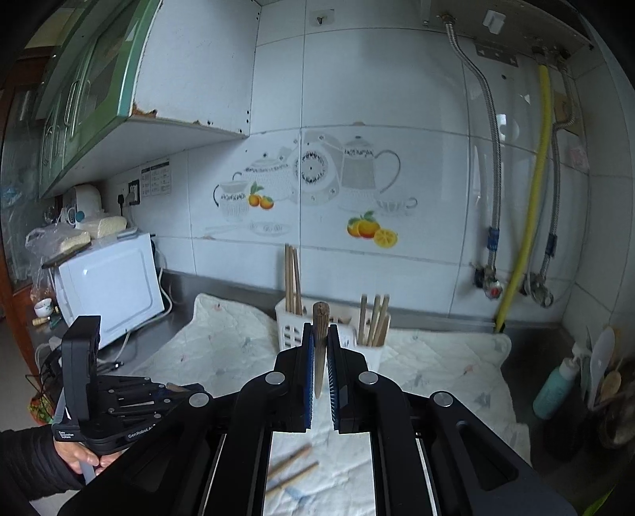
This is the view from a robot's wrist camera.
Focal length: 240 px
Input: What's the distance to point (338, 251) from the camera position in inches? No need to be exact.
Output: 19 inches
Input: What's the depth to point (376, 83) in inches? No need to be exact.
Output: 14 inches
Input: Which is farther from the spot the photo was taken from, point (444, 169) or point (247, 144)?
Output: Point (247, 144)
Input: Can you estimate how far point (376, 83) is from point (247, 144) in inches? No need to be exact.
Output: 12 inches
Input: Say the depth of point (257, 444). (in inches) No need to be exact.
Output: 2 inches
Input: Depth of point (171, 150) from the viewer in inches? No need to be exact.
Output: 20 inches
